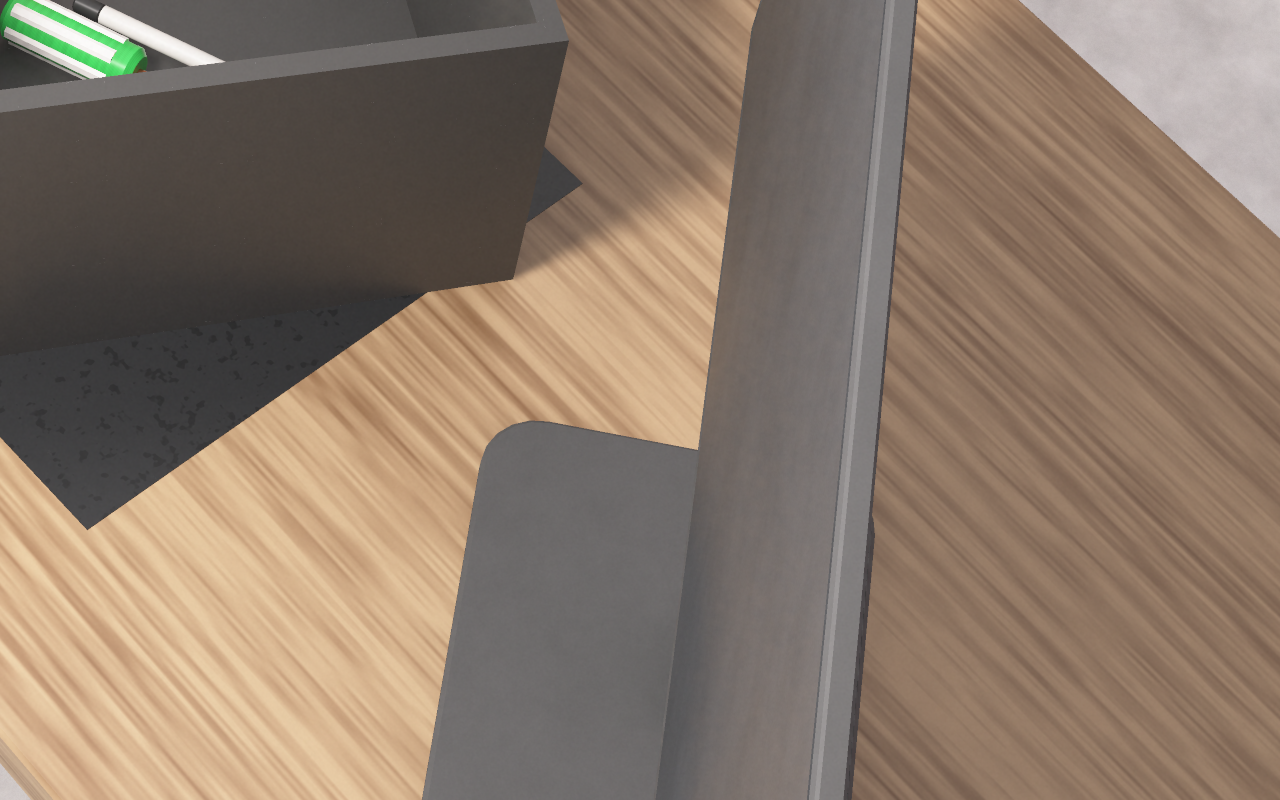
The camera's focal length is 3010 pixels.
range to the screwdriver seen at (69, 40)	1.3 m
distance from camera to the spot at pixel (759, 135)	1.2 m
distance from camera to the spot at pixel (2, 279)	1.2 m
